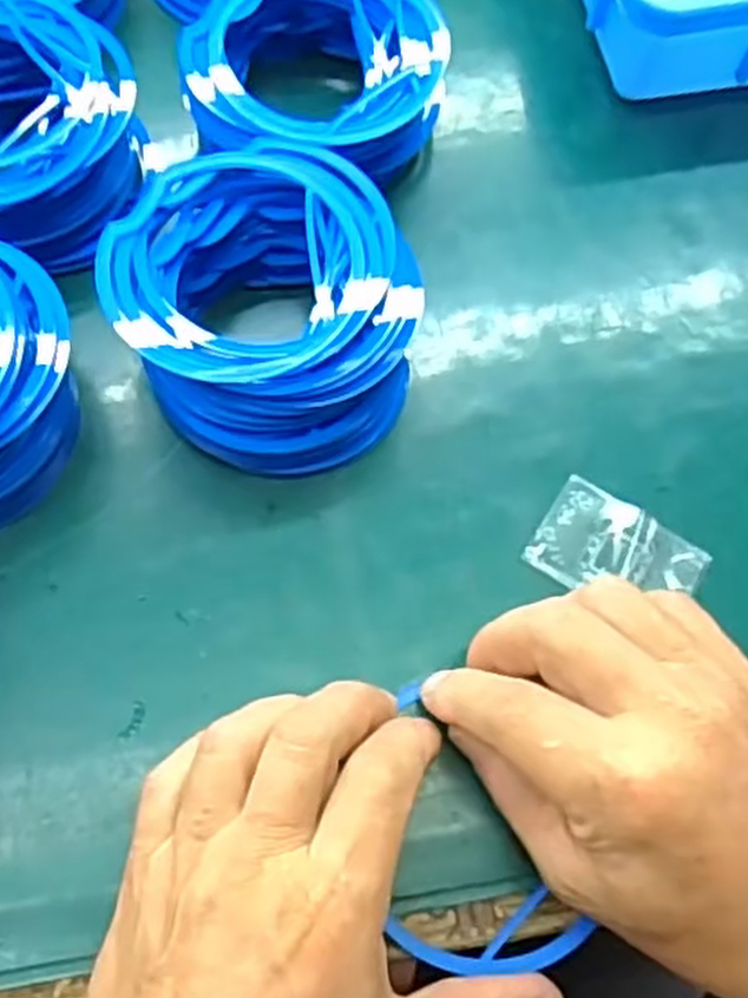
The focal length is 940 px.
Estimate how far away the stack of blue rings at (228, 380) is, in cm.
35.4
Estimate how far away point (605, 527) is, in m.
0.34
